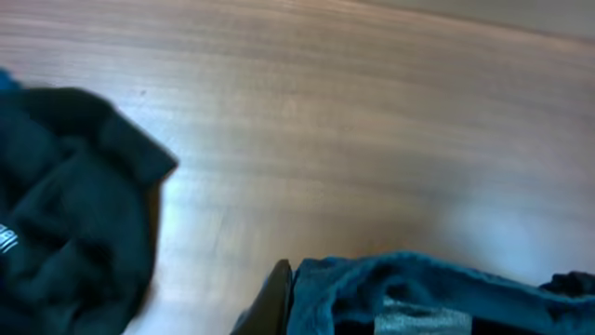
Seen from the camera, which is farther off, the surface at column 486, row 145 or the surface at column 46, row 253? the surface at column 486, row 145
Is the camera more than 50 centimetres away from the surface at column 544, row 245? no
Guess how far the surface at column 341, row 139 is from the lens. 35.6 centimetres
